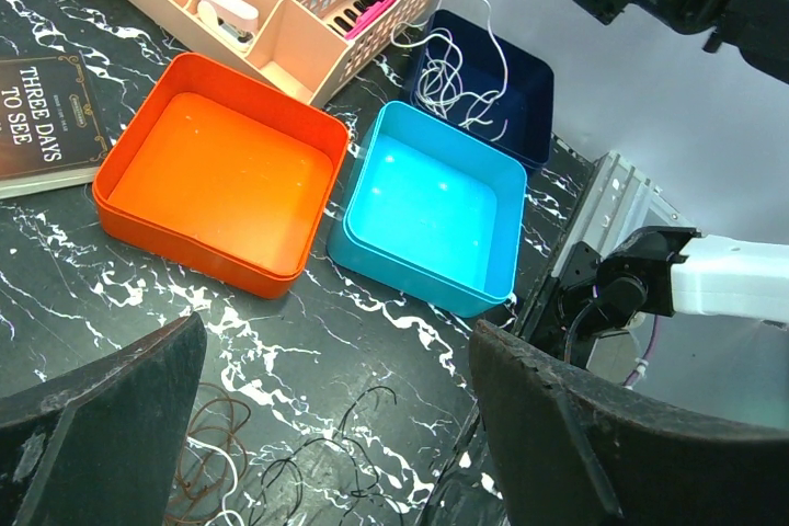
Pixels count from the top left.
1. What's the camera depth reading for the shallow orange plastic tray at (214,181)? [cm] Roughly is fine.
Approximately 47 cm
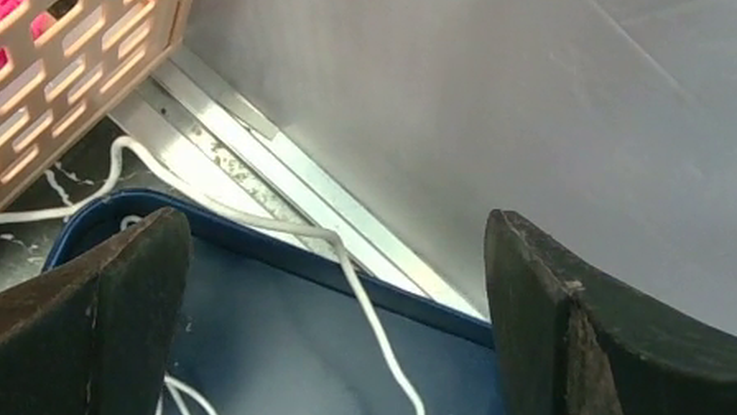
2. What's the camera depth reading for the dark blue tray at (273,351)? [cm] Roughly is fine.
Approximately 25 cm
